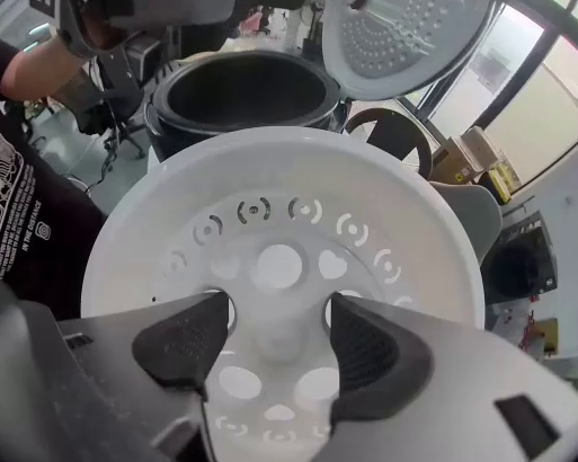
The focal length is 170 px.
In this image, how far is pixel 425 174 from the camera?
2.854ft

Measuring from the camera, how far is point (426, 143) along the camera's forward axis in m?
0.818

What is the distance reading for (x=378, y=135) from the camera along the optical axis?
3.145 ft

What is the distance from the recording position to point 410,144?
88.3 cm

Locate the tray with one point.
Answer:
[276, 214]

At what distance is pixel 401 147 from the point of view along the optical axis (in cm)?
92.7

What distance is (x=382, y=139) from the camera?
0.960 metres

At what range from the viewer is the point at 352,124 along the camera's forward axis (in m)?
0.864
